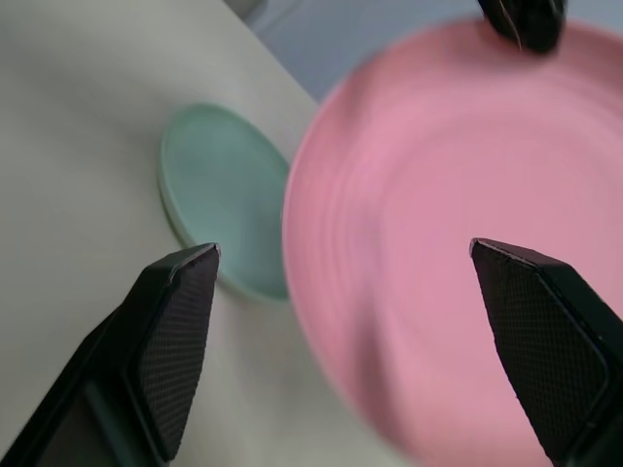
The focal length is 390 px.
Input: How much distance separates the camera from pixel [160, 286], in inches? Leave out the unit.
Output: 2.8
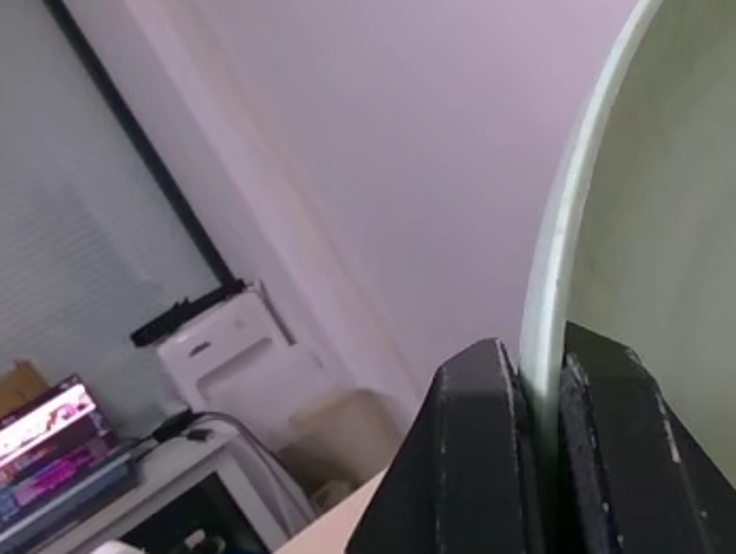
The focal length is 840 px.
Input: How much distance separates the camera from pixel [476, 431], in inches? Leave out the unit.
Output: 2.8
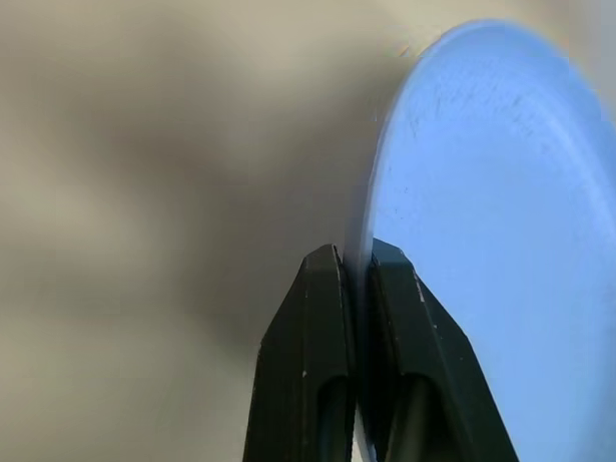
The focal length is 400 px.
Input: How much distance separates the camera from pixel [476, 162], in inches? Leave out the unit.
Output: 5.7
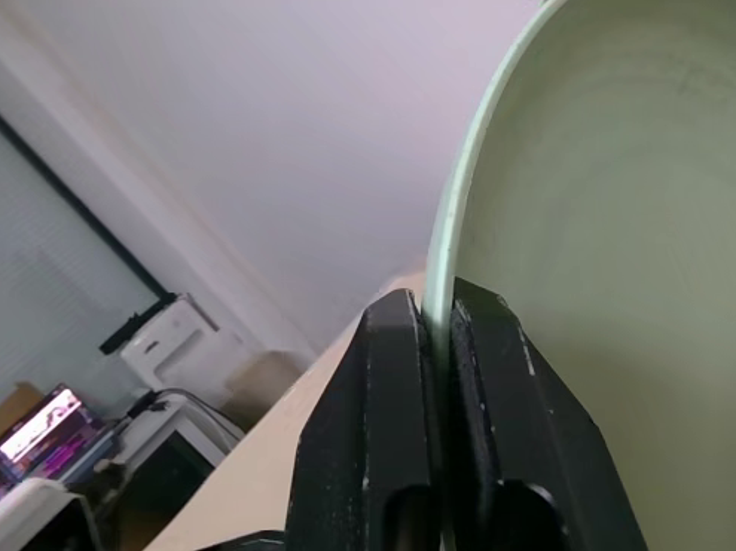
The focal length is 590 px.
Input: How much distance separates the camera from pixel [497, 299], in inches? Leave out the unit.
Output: 3.2
